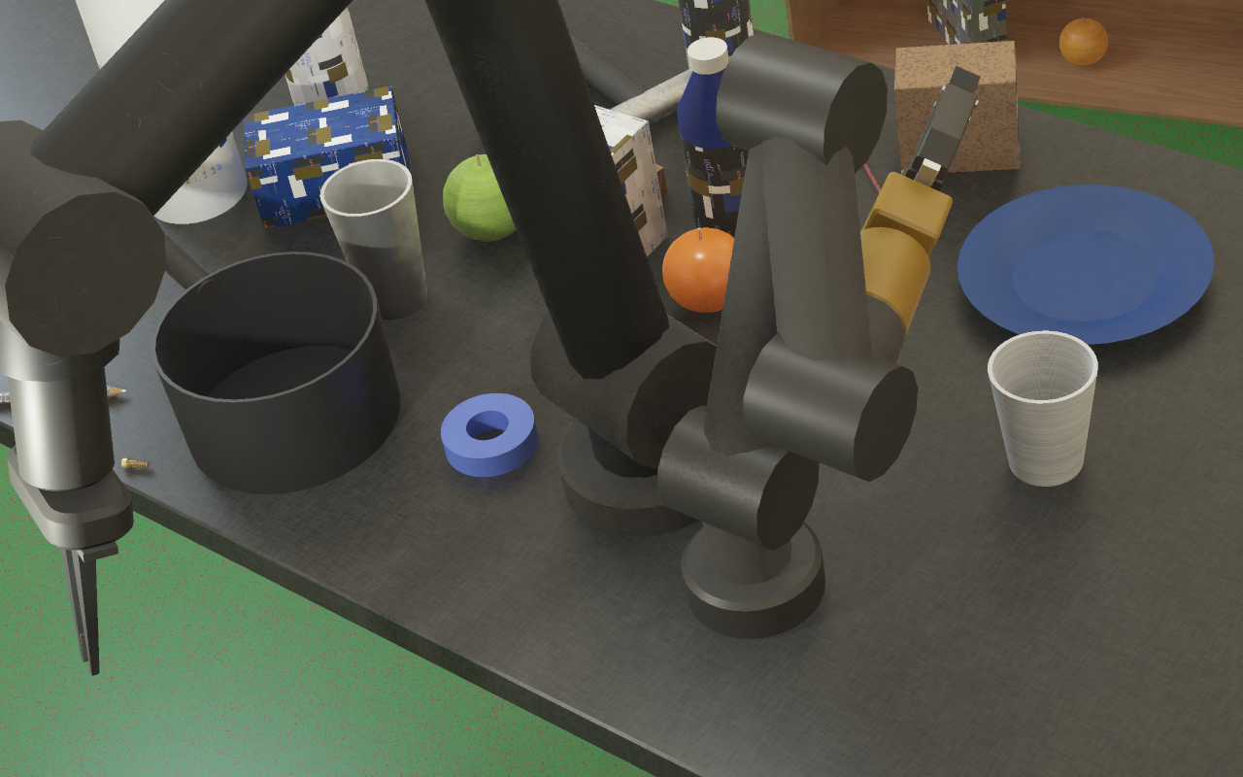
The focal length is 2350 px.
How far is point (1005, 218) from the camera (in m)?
1.826
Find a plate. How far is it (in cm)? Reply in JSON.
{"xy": [1086, 263], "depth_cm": 178.8}
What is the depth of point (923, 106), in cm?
186.2
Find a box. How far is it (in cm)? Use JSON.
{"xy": [317, 150], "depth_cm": 194.5}
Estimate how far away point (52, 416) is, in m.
1.303
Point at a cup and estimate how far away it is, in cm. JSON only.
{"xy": [1044, 425], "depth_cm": 157.6}
